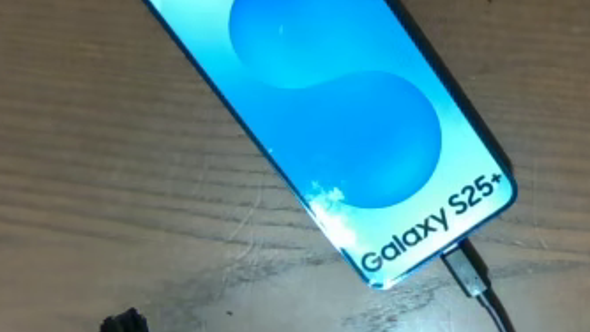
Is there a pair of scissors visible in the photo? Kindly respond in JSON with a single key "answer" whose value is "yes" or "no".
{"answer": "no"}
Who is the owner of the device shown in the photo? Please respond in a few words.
Cannot be determined from the photo.
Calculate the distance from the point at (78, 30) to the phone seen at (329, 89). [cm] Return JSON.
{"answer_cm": 10.0}
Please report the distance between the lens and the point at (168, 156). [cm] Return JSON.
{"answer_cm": 24.6}
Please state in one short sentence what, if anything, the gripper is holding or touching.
The gripper does not appear to be holding or touching anything.
